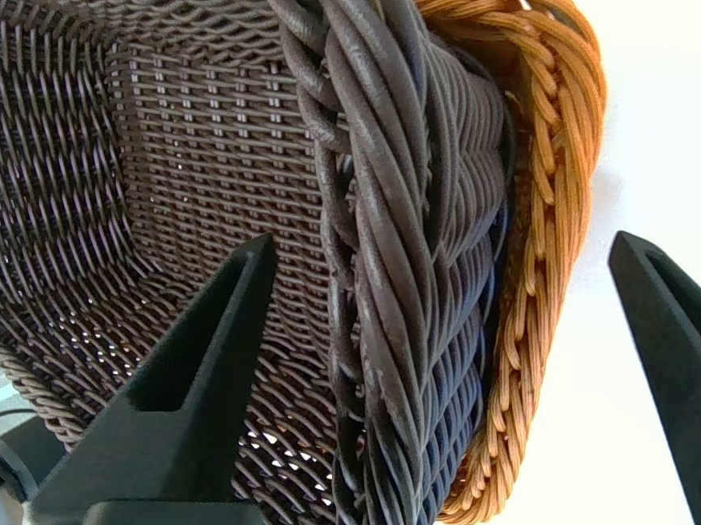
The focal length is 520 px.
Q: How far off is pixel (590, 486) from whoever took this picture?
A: 26.7 centimeters
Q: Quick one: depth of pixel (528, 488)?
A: 29.2 centimeters
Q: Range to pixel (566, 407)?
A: 26.1 centimeters
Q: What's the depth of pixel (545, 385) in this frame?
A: 26.3 centimeters
